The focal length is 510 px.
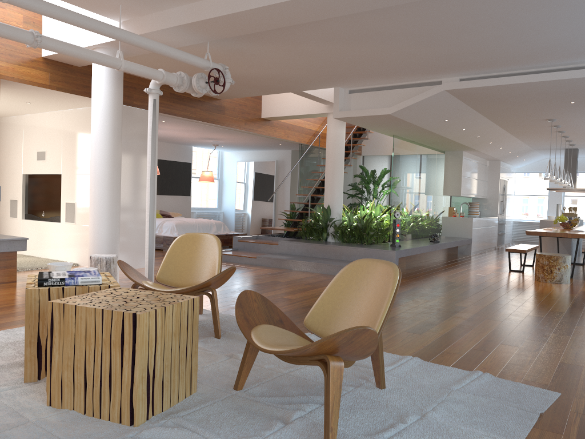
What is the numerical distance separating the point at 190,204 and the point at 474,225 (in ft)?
22.7

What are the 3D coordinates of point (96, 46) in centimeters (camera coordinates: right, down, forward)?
(-210, -185, 544)

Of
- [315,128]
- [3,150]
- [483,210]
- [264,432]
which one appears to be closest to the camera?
[264,432]

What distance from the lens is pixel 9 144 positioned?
8.37m

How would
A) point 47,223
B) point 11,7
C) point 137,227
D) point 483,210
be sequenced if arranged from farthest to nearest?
point 483,210
point 47,223
point 137,227
point 11,7

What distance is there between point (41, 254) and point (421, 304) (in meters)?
5.86

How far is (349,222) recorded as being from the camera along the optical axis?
28.7 ft

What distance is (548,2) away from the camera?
4.07 meters

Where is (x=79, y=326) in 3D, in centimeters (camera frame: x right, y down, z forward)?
(-100, 50, 238)

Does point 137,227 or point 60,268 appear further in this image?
point 137,227

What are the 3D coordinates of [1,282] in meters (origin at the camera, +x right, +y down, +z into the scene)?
(-3.26, 0.70, 5.68)

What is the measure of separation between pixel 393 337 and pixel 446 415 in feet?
4.80

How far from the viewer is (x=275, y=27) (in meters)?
4.63

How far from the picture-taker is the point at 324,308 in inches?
112

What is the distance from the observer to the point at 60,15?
387 centimetres

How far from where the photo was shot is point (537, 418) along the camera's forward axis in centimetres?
252

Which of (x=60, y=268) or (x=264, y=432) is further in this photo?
(x=60, y=268)

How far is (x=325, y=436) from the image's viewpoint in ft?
7.03

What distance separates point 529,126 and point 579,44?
13.8 feet

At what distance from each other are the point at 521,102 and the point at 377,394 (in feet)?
18.7

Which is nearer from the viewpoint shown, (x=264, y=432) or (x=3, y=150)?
(x=264, y=432)

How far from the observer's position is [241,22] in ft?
14.9

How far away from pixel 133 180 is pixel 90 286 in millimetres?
4468
